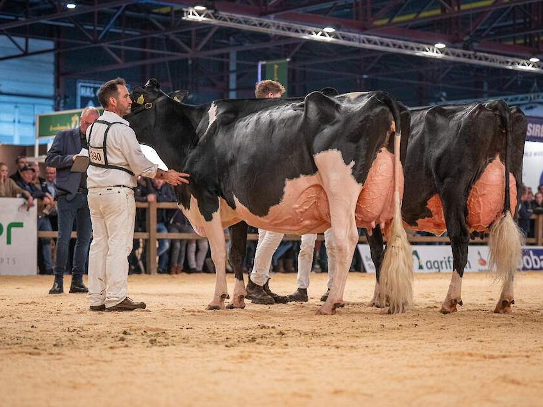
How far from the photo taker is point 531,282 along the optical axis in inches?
539

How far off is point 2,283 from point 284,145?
249 inches

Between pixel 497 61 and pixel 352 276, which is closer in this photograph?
pixel 352 276

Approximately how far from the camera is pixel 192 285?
12.3m

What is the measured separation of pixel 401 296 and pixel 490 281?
6837mm

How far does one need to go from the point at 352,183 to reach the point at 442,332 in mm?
1692

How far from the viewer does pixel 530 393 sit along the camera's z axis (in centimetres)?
387

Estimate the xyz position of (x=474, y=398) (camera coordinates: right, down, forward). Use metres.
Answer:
(0.95, 0.91, 3.76)

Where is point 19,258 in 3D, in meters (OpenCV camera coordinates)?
(-4.35, 0.95, 13.88)

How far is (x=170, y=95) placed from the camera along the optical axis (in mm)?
9067

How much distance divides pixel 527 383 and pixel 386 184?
146 inches

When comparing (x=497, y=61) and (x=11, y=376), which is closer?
(x=11, y=376)

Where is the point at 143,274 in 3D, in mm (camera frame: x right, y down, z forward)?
(-2398, 1319, 15032)

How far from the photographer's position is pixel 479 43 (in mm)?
26632

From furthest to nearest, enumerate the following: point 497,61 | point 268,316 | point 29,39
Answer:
point 29,39 → point 497,61 → point 268,316

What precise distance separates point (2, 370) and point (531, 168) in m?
18.8

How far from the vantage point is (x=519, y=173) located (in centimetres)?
835

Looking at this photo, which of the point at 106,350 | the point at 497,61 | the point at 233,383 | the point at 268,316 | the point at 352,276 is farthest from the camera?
the point at 497,61

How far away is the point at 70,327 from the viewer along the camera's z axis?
21.2ft

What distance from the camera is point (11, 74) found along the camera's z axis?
33133mm

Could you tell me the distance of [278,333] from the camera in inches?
239

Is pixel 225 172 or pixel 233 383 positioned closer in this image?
pixel 233 383

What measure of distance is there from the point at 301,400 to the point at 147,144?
18.5 ft
